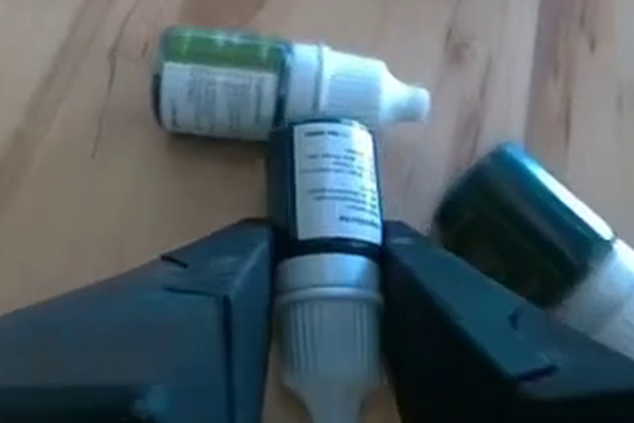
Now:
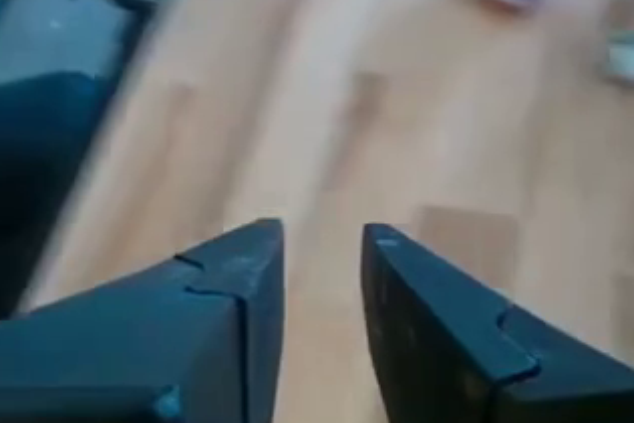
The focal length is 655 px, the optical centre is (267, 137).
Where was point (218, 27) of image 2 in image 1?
out of view
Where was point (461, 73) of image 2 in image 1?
out of view
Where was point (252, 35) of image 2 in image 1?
out of view
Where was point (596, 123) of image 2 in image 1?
[103, 213]
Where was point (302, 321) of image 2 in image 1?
out of view
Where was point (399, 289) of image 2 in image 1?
on the gripper
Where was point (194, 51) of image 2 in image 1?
out of view
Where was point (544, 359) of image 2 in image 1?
on the gripper
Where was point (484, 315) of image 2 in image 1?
on the gripper
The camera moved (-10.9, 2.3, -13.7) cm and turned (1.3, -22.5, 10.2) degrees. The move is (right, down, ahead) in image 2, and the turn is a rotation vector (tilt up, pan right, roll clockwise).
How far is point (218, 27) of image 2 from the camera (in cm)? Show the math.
In image 1: out of view, so can't triangulate
Depth by eye ≈ 37.1 cm
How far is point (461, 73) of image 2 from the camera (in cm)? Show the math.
In image 1: out of view, so can't triangulate
Depth by eye ≈ 29.3 cm
